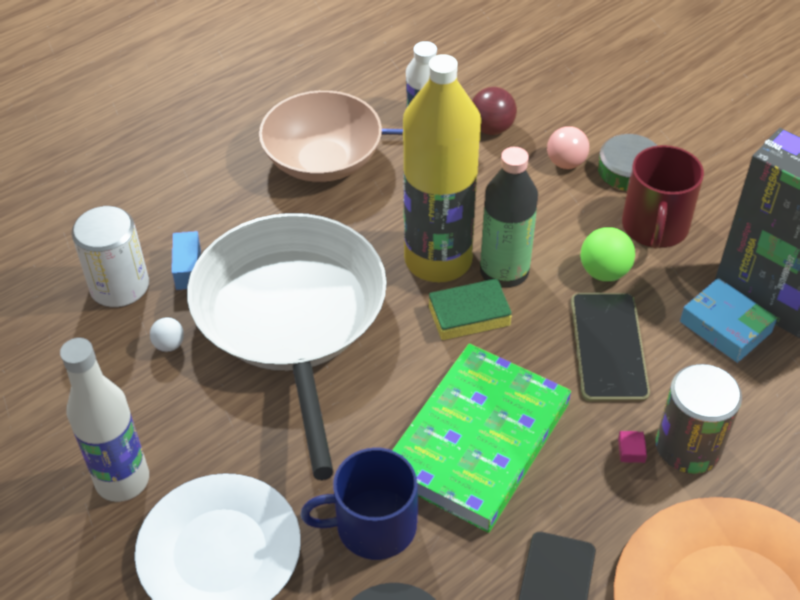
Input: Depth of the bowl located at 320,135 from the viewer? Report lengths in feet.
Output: ~5.4 ft.
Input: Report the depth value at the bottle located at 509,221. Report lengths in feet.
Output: ~4.5 ft.
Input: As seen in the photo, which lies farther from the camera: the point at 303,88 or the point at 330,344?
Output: The point at 303,88.
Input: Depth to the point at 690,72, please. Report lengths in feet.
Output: ~5.7 ft.
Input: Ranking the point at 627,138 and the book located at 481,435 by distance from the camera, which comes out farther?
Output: The point at 627,138.
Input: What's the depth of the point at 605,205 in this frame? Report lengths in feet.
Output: ~5.1 ft.
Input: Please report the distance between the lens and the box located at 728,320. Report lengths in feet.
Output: ~4.6 ft.
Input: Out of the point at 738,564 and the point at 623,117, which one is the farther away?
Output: The point at 623,117.
